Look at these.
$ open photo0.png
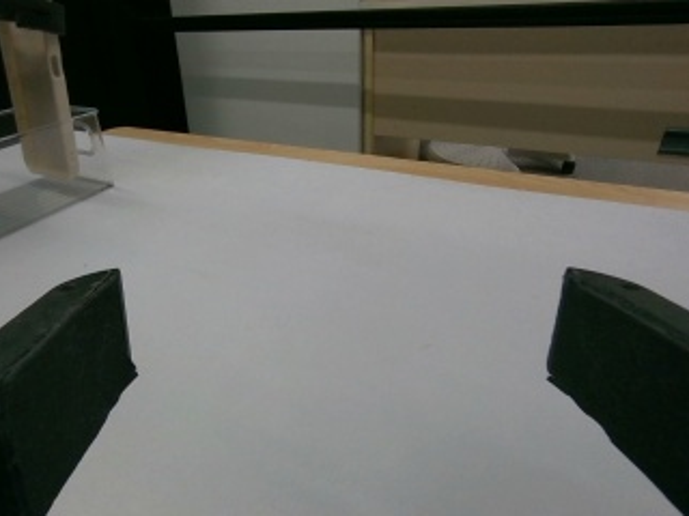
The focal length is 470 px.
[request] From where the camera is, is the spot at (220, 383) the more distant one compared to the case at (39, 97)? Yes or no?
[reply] no
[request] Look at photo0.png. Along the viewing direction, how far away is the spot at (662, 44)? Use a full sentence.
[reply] The spot at (662, 44) appears at a camera distance of 1174 mm.
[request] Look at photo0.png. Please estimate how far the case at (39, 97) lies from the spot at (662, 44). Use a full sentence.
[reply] The spot at (662, 44) lies at a distance from the case at (39, 97) of about 1334 mm.
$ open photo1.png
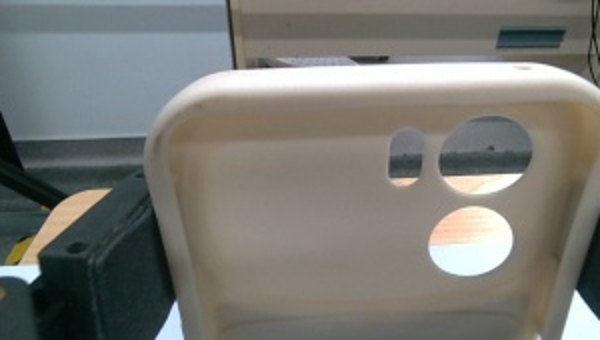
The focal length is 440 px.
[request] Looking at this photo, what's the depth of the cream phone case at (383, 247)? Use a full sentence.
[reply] The camera is separated from the cream phone case at (383, 247) by 82 mm.
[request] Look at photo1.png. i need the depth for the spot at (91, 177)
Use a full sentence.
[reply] The z-distance from the camera to the spot at (91, 177) is 1404 mm.
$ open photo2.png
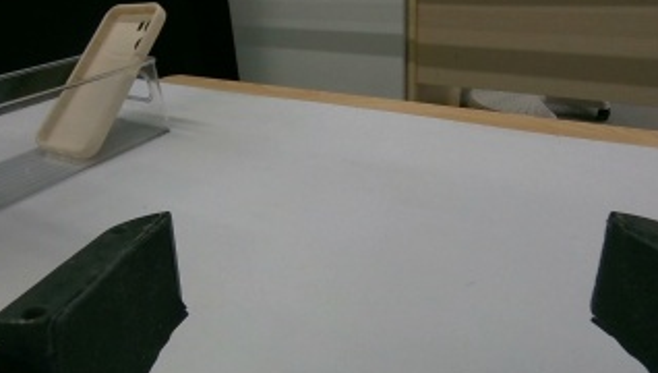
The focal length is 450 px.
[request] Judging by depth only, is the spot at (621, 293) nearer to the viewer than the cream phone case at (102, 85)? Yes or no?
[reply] yes
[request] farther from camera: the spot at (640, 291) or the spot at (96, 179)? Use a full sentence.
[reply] In terms of distance to the camera, between the spot at (640, 291) and the spot at (96, 179) the larger belongs to the spot at (96, 179).
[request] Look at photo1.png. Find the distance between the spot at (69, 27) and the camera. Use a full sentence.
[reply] The range from the camera to the spot at (69, 27) is 1203 mm.
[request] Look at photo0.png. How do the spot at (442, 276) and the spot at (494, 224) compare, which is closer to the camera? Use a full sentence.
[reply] From the camera's viewpoint, the closer of the spot at (442, 276) and the spot at (494, 224) is the spot at (442, 276).
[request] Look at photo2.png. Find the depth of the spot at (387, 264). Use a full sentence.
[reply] The estimated depth of the spot at (387, 264) from the camera is 256 mm.
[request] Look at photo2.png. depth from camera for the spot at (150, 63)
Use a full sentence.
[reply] The spot at (150, 63) lies at roughly 429 mm from the camera.
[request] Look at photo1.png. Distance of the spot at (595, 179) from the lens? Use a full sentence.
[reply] The z-distance from the camera to the spot at (595, 179) is 71 mm.
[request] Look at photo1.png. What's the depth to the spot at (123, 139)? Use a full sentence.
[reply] Looking through the camera, the spot at (123, 139) is about 1424 mm away.
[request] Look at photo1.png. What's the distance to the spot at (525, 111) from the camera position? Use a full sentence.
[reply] The z-distance from the camera to the spot at (525, 111) is 69 mm.
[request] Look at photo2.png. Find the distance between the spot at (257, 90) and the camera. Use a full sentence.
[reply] In camera coordinates, the spot at (257, 90) has a depth of 625 mm.
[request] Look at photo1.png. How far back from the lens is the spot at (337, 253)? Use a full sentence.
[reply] The spot at (337, 253) lies at roughly 83 mm from the camera.
